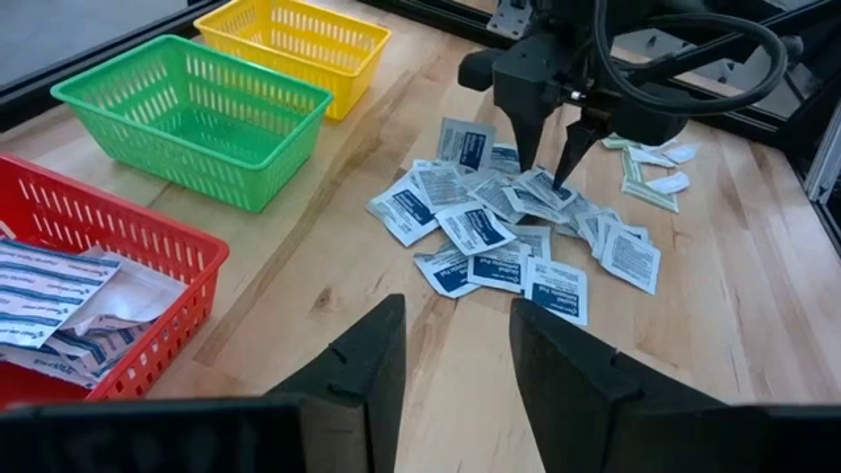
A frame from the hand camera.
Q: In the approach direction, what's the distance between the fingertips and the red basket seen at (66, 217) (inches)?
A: Roughly 5.3 in.
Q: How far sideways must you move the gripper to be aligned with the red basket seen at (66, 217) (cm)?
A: 21.7 cm left.
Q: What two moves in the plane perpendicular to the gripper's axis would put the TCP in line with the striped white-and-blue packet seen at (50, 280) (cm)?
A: 20.4 cm left, 3.9 cm down.
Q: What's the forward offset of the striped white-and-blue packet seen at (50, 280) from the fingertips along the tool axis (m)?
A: Roughly 0.100 m.
